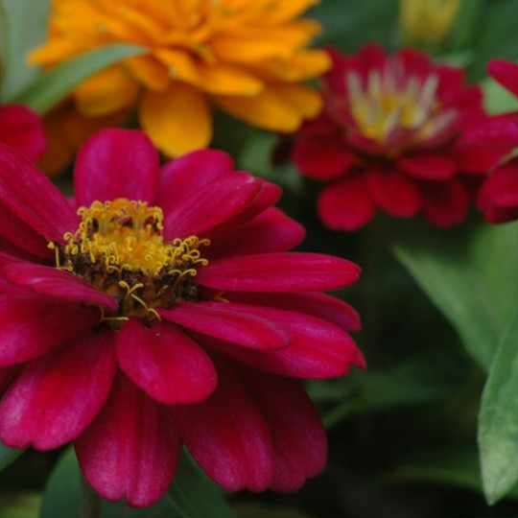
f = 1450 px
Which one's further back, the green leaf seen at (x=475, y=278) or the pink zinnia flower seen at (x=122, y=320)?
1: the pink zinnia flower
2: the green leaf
2

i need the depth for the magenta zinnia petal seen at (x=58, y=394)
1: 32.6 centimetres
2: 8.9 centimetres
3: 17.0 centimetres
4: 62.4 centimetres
3

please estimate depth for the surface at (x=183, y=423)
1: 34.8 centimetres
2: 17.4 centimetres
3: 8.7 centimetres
2

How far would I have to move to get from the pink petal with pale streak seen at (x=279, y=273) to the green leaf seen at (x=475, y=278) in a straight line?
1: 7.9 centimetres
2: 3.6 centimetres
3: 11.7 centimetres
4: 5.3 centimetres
1

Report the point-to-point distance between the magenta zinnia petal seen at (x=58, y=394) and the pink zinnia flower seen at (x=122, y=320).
1.9 centimetres

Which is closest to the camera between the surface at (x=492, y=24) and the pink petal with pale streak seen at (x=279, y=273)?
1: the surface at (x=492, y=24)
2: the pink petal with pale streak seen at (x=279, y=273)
2

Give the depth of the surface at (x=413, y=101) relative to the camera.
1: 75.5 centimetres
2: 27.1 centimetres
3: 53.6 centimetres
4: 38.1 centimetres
2

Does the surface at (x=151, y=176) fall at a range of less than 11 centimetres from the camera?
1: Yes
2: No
2

